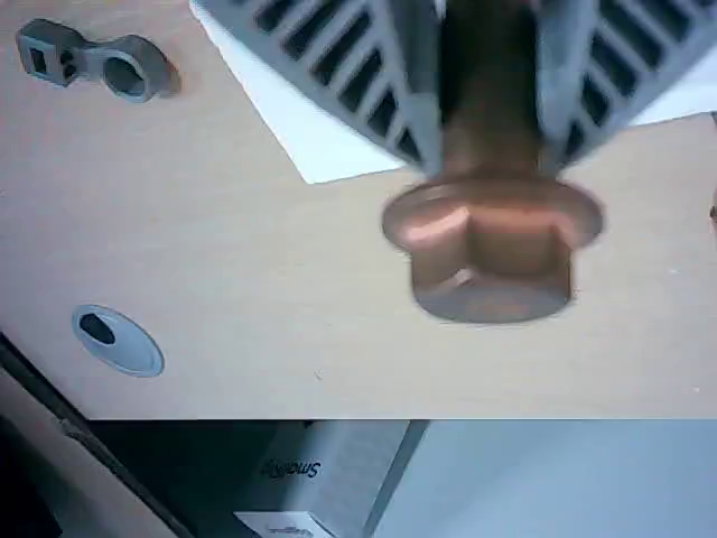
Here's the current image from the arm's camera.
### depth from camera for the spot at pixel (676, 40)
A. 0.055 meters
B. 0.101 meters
A

